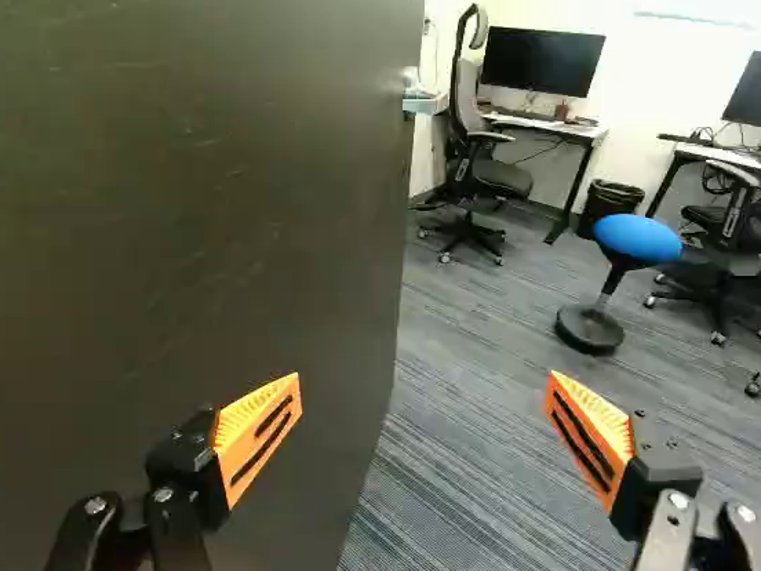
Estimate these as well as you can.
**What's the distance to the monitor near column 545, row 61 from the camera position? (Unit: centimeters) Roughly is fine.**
226 cm.

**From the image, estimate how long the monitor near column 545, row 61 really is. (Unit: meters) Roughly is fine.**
0.77 m.

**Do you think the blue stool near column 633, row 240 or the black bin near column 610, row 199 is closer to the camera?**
The blue stool.

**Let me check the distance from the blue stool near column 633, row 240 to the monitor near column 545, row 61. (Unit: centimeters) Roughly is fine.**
179 cm.

